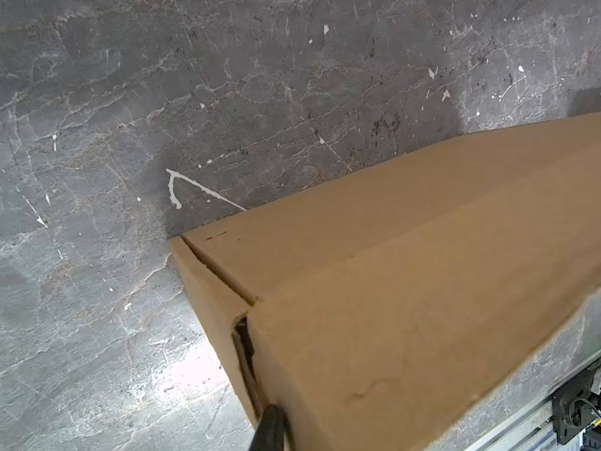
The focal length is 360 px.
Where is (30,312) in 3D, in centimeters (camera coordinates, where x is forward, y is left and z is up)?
(20.6, 15.9, -4.8)

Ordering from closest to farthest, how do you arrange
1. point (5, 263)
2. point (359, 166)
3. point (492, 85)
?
point (5, 263) < point (359, 166) < point (492, 85)

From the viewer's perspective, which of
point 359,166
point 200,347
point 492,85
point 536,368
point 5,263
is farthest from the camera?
point 536,368

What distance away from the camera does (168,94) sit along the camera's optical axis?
0.227 m

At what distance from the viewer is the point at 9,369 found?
0.671 feet

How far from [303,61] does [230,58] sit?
0.056 m

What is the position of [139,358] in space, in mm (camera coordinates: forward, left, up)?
(236, 107, -83)

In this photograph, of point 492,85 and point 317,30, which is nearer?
point 317,30

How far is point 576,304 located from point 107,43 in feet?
0.818

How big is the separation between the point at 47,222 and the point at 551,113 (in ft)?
1.601

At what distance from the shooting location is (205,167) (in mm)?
242

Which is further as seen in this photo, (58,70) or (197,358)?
(197,358)

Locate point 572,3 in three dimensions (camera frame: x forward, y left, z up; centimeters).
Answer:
(40.2, -30.6, 23.2)

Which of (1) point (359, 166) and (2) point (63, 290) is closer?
(2) point (63, 290)

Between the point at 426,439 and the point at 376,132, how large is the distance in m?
0.260

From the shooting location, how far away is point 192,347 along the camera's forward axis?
25.1 cm

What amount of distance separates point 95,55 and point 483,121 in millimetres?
338

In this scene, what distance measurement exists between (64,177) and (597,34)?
573 mm

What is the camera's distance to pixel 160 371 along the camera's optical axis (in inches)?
9.55

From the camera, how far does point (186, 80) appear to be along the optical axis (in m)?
0.230

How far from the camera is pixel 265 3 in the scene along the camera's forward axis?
24.8cm

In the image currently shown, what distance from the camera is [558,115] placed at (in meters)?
0.411

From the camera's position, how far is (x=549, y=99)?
1.314 ft
